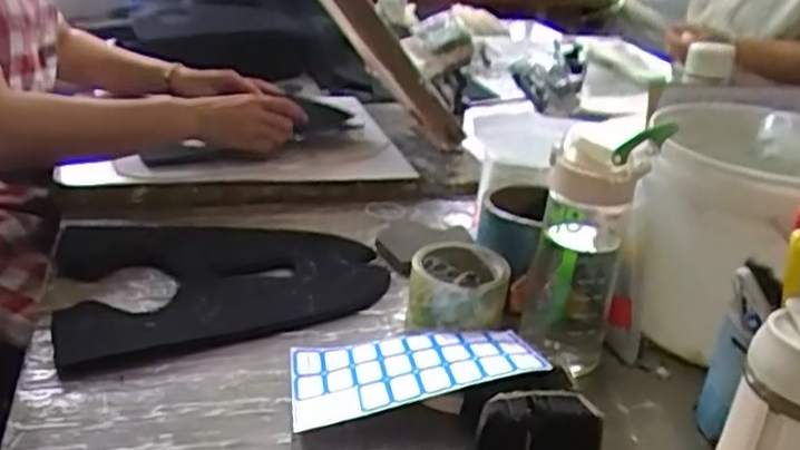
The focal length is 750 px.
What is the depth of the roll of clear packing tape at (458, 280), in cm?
72.6
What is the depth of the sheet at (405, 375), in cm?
62.1
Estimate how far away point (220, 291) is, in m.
0.759
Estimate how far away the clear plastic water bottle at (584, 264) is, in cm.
64.3
